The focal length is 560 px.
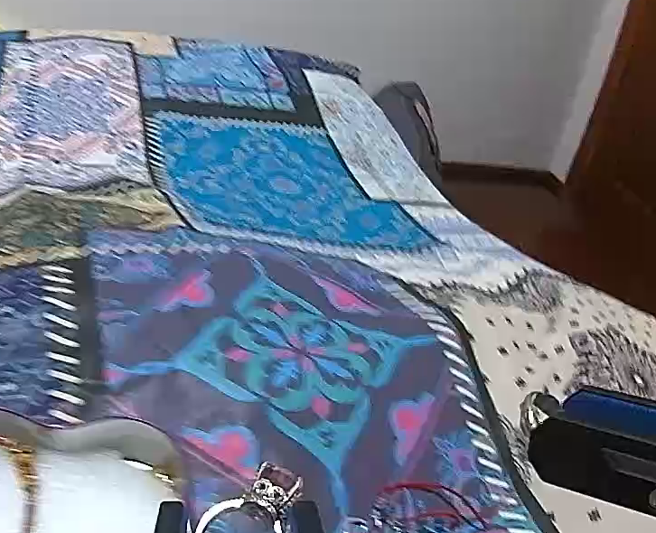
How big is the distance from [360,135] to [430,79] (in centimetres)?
117.1

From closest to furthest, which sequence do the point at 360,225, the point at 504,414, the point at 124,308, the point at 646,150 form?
1. the point at 124,308
2. the point at 504,414
3. the point at 360,225
4. the point at 646,150

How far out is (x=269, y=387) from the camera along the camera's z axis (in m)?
0.246

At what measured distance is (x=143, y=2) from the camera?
1.247m

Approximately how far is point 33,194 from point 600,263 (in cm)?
209.0

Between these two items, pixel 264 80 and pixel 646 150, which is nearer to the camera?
pixel 264 80

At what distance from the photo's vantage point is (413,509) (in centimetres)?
23.6

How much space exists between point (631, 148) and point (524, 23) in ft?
1.972

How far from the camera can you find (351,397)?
0.844 ft

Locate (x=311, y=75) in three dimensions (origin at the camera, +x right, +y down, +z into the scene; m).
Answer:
(-0.016, -0.275, 0.766)

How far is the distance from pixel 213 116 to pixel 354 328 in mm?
420

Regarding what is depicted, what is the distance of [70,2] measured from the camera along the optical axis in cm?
115.9

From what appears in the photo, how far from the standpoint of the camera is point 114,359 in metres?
0.237

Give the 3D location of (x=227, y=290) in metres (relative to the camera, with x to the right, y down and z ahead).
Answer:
(-0.053, 0.012, 0.289)

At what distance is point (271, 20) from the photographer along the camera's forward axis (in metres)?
1.426

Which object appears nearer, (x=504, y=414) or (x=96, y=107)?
(x=504, y=414)

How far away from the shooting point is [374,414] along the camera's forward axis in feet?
0.844

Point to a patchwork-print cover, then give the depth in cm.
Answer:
(74,233), 31.3 cm
